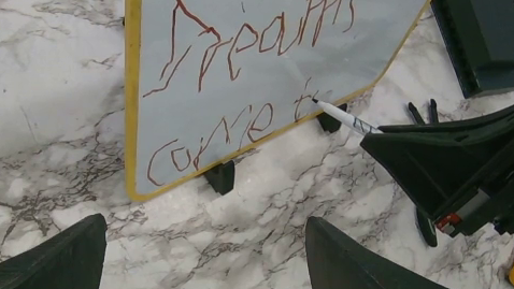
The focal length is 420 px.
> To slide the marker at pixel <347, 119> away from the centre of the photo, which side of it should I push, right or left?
Left
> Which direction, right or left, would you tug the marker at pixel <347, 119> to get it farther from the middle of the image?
Right
